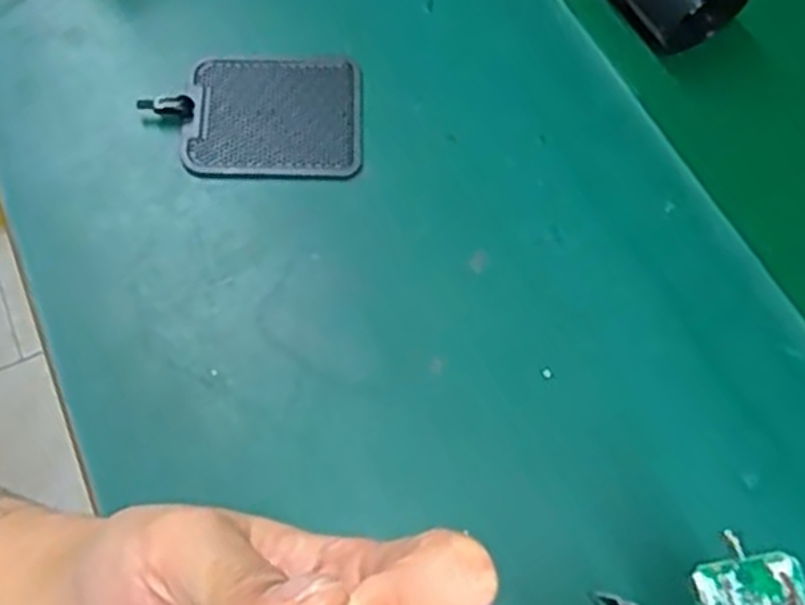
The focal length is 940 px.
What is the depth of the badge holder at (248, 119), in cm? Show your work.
Opposite edges: (138, 109), (361, 109)
Actual size ≈ 12.4 cm
Size in the image = 361 - 138 = 223 px
Distance = focal length · actual size / size in the image = 940 · 12.4 / 223 = 52.3 cm
